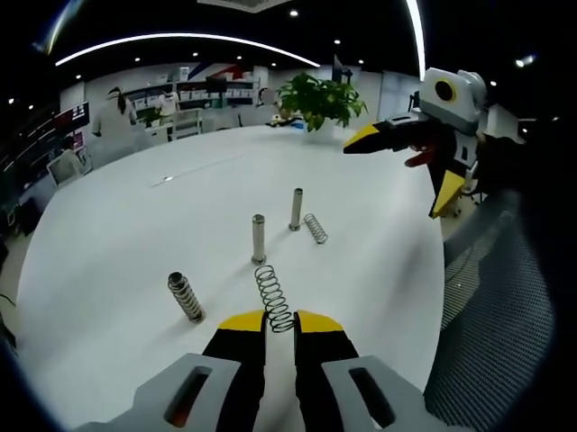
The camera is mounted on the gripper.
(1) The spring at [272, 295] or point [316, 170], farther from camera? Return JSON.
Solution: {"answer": "point [316, 170]"}
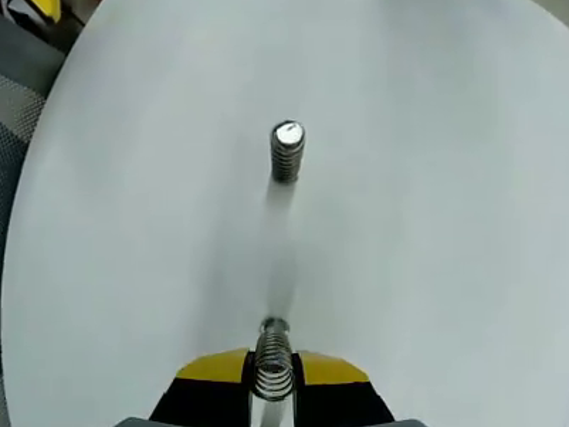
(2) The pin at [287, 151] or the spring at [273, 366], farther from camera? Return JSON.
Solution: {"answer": "pin"}
